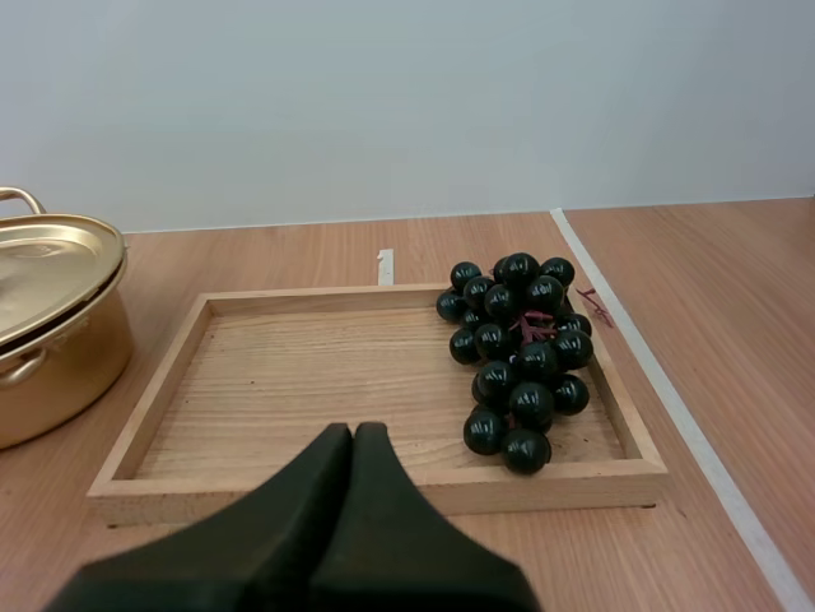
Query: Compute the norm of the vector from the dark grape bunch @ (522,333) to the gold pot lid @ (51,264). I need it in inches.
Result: 11.1 inches
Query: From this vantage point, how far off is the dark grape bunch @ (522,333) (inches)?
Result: 10.9 inches
